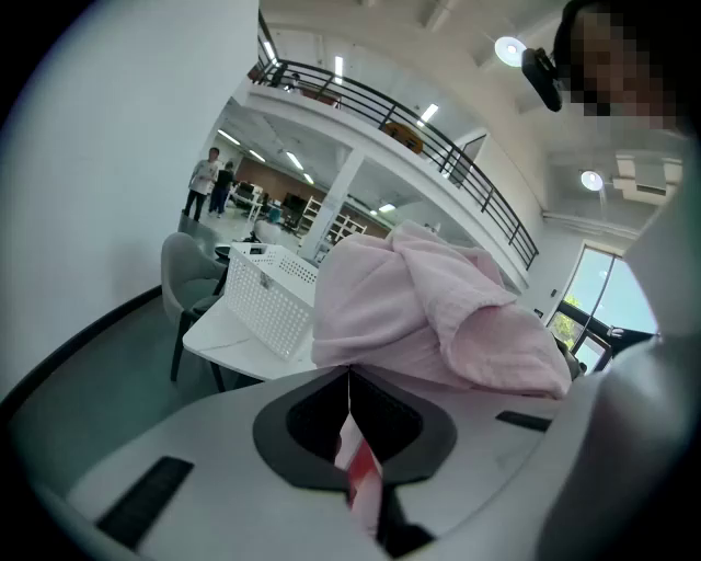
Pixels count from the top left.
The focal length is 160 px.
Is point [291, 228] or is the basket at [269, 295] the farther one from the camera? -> point [291, 228]
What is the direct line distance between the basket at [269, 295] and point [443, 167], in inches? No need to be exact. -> around 141 inches
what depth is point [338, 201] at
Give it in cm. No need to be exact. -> around 255 centimeters
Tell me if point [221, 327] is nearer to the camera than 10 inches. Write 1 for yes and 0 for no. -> 0
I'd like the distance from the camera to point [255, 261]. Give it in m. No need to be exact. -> around 0.55 meters
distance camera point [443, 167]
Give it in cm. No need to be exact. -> around 248 centimeters
